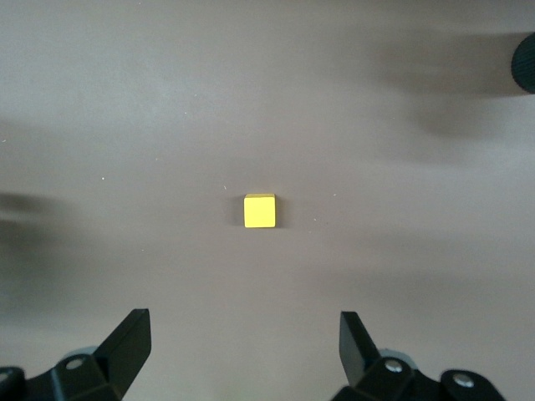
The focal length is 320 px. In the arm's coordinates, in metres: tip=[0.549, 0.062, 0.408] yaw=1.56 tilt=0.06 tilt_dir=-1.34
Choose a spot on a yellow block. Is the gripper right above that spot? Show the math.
Yellow block: pixel (259, 205)
Spot straight below the gripper: (273, 209)
Error right in the picture ~ -0.021 m
Error up in the picture ~ 0.008 m
Picture right, in the arm's axes = (cos(yaw), sin(yaw)) = (cos(1.56), sin(1.56)) = (0.011, 1.000)
Picture up, in the arm's axes = (-sin(yaw), cos(yaw)) = (-1.000, 0.011)
Move = error right * picture right + error up * picture up = -0.021 * (0.011, 1.000) + 0.008 * (-1.000, 0.011) = (-0.008, -0.021) m
Goal = tip + move = (0.549, 0.062) + (-0.008, -0.021) = (0.541, 0.041) m
Length of the move = sqrt((-0.008)**2 + (-0.021)**2) = 0.022 m
Lined up (within 0.02 m)? 0.022 >= 0.02, so no
